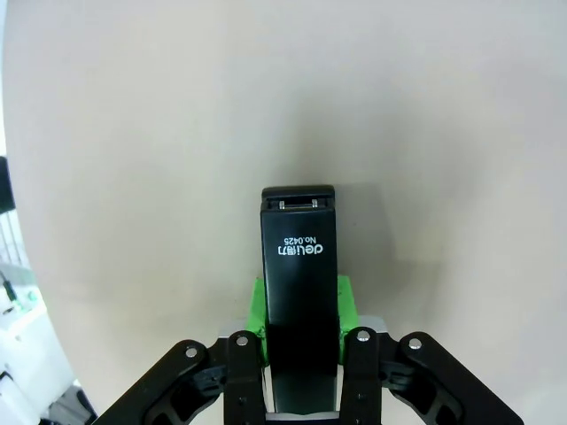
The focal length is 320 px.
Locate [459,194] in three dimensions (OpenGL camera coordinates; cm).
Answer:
(8.3, 1.2, -13.7)

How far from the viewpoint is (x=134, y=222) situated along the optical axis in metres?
0.162

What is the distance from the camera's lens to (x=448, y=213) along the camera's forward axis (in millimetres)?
140

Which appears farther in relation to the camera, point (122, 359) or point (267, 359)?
point (122, 359)

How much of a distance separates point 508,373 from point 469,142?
0.546ft

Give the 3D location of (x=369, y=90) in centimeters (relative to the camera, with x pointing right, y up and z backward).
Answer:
(3.7, 5.5, -12.7)

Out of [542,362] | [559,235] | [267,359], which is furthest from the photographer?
[542,362]

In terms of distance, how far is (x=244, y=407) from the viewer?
76 mm

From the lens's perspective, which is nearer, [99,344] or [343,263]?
[343,263]

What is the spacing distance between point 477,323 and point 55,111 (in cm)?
27.4

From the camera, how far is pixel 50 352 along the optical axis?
0.325 meters

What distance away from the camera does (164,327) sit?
0.184 m

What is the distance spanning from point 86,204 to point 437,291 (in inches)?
7.88

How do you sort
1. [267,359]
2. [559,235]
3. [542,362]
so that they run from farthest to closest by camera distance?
[542,362] → [559,235] → [267,359]

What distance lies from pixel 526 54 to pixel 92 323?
309 millimetres

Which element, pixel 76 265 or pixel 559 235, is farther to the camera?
pixel 76 265

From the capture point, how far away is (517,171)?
0.129m

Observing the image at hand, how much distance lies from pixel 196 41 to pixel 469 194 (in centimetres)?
14.5

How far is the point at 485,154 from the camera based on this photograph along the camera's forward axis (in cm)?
12.9

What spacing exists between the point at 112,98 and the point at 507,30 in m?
0.197

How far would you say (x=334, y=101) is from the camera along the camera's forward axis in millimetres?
131

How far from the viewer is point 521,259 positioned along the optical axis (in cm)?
14.3

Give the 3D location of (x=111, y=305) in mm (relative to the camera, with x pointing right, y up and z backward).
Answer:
(-112, -56, -184)
